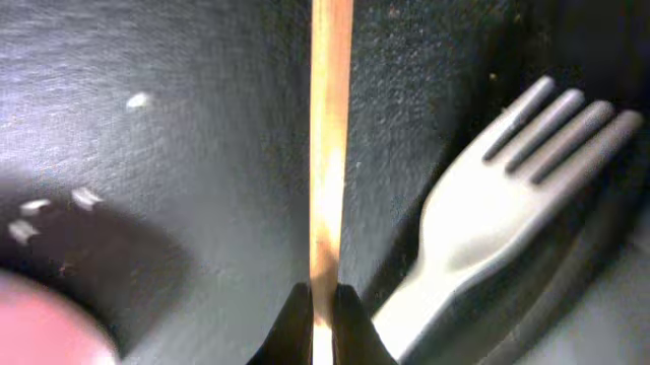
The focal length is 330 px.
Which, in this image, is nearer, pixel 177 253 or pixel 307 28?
pixel 307 28

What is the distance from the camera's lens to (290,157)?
0.094 meters

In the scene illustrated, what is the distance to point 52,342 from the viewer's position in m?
0.114

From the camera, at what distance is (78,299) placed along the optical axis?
0.139 metres

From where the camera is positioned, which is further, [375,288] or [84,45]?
[375,288]

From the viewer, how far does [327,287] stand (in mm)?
96

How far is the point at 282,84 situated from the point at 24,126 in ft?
0.253

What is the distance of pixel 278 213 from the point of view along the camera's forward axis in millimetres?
106

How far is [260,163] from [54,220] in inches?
3.18

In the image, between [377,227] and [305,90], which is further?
[377,227]

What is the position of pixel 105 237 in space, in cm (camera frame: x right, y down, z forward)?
(-7.8, 2.0, 11.8)

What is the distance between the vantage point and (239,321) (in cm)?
14.0

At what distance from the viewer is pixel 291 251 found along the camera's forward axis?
11.5 cm

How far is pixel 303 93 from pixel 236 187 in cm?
3.7

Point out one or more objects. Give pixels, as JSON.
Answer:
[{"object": "wooden chopstick", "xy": [330, 152]}, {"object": "white fork", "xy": [477, 243]}]

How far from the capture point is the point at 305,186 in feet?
0.325

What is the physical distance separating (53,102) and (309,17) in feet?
0.243

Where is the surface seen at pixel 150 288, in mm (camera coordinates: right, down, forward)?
(-69, 43, 133)
